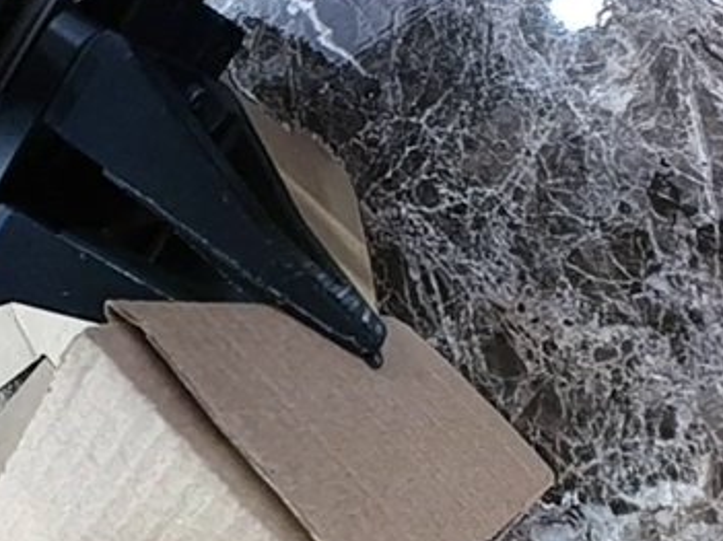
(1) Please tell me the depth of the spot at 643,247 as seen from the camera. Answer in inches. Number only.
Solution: 6.4
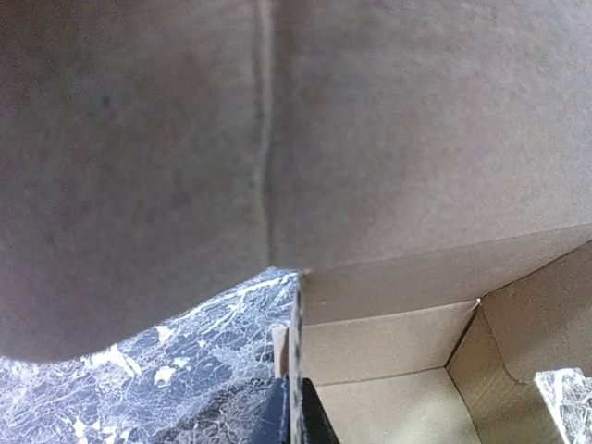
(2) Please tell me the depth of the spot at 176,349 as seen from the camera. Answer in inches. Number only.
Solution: 7.6
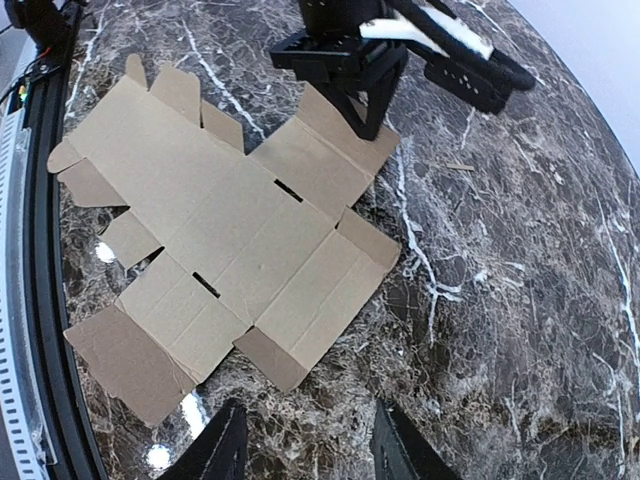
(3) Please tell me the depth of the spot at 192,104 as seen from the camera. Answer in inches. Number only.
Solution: 12.8
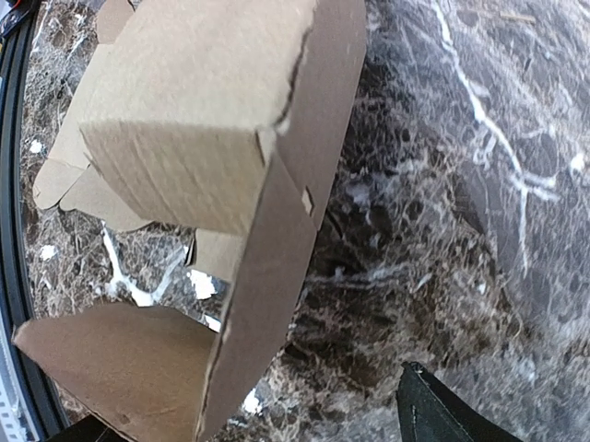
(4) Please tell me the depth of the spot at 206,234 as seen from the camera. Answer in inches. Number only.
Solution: 6.4
